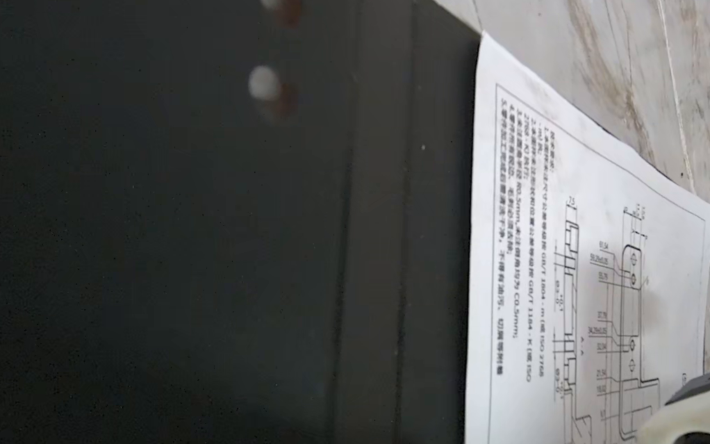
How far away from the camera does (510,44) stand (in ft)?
0.45

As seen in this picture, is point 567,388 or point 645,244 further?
point 645,244

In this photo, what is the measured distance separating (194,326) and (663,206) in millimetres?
233

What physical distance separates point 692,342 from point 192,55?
297 mm

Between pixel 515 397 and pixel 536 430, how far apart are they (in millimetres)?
16

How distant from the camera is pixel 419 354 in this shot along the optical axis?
0.09m

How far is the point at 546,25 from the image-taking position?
15.4 centimetres

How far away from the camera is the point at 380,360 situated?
85mm

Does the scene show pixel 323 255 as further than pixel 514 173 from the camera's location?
No

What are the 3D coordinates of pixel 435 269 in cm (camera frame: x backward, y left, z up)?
(-9.9, -1.8, -1.0)

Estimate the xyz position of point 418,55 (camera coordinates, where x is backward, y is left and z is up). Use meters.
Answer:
(-0.104, -0.015, 0.033)

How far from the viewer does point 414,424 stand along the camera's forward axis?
0.291 feet

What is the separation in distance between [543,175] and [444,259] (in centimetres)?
5.4

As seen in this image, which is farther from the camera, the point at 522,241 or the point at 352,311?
the point at 522,241

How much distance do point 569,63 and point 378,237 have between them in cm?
11.8

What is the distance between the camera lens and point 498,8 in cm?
13.3

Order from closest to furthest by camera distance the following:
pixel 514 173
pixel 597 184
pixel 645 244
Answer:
1. pixel 514 173
2. pixel 597 184
3. pixel 645 244

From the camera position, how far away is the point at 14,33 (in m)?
0.06

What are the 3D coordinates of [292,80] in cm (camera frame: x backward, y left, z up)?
(-8.0, 0.9, 2.0)

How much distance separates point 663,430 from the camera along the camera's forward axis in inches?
4.38

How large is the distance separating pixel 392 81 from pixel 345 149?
2.0cm

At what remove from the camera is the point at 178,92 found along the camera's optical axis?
0.07m

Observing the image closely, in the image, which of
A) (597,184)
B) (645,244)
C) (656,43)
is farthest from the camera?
(656,43)
